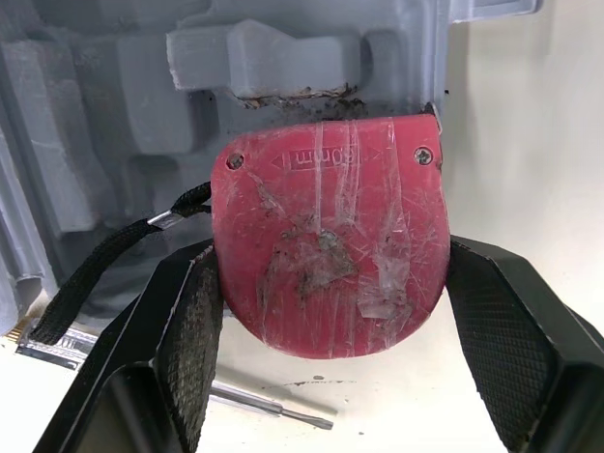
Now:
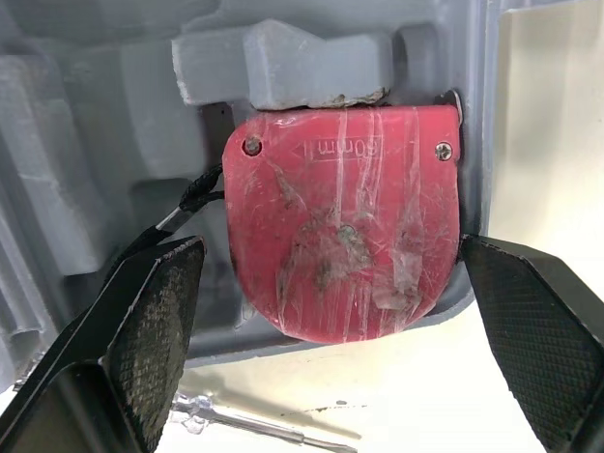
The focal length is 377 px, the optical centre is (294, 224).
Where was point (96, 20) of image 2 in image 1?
[104, 14]
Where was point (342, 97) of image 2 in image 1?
[309, 89]
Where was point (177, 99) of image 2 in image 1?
[170, 85]
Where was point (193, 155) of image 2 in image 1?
[182, 134]
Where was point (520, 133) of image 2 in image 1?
[478, 133]
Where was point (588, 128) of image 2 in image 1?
[541, 132]
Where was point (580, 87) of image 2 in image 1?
[533, 93]
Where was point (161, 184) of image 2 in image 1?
[153, 159]
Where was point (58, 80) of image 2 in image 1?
[70, 63]
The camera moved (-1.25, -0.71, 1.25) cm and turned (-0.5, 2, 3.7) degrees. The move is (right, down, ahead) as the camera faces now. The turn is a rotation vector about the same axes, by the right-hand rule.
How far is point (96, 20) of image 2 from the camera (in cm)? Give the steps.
In image 1: (104, 14)
Lens distortion: small
Corrected for the turn = (104, 14) rotated by (0.5, -2, -3.7) degrees = (73, 19)
Shift in x = 73 - 96 = -23 px
Pixels from centre = 73 - 294 = -221 px
Depth = (focal length · move right - pixels from centre · move ahead) / shift = (377 · (-1.25) - (-221) · 1.25) / (-23) = (-471.25 - (-276.25)) / (-23) = -195 / (-23) = 8.5 cm
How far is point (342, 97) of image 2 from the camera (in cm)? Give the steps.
In image 1: (309, 89)
Lens distortion: small
Corrected for the turn = (309, 89) rotated by (0.5, -2, -3.7) degrees = (287, 85)
Shift in x = 287 - 342 = -55 px
Pixels from centre = 287 - 294 = -7 px
Depth = (focal length · move right - pixels from centre · move ahead) / shift = (377 · (-1.25) - (-7) · 1.25) / (-55) = (-471.25 - (-8.75)) / (-55) = -462.5 / (-55) = 8.4 cm
